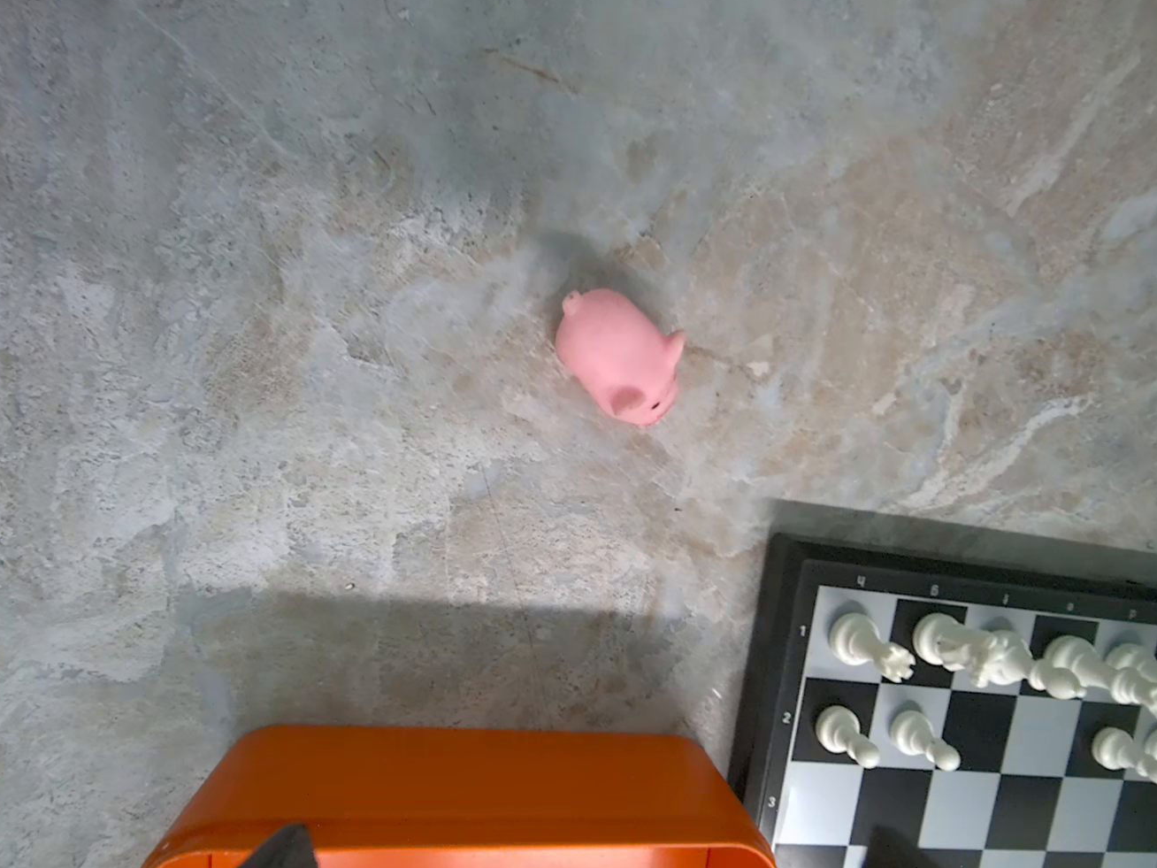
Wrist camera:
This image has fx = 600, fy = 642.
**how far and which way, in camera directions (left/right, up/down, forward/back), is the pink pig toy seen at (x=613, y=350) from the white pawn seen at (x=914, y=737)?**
Left: 11.6 centimetres, up: 12.7 centimetres, back: 4.0 centimetres

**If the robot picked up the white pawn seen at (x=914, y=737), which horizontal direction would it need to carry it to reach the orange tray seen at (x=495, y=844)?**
Left

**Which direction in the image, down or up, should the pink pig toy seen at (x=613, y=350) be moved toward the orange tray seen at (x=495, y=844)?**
Down

